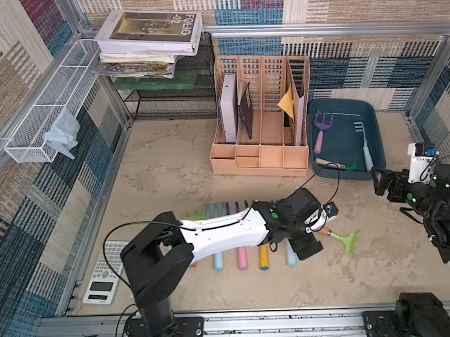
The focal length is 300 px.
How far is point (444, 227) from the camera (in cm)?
53.6
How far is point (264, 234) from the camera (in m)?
0.582
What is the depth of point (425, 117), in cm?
119.1
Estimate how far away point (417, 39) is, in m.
1.025
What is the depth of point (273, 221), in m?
0.612
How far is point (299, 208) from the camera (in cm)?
65.2
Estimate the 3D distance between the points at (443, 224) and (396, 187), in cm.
14.0
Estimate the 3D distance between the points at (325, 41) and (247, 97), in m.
0.338
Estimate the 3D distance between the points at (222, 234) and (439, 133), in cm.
95.2
